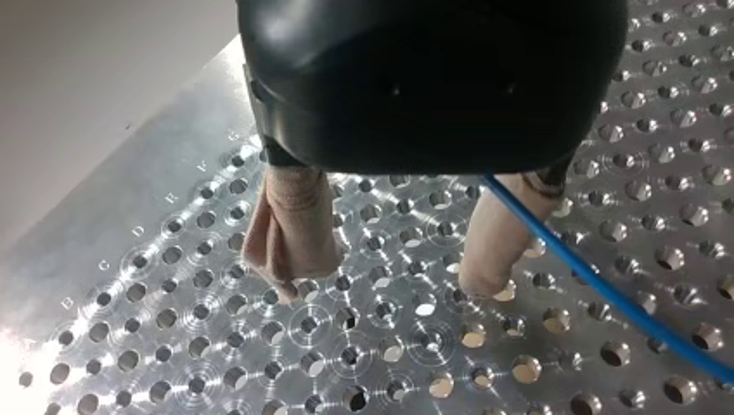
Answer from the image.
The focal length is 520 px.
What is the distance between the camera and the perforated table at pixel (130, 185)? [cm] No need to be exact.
24cm
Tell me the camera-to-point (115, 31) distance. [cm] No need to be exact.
31cm
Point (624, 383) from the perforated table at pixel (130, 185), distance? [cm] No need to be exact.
22cm
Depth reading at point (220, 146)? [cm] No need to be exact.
25cm
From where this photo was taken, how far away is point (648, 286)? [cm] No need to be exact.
18cm
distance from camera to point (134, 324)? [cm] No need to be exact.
21cm
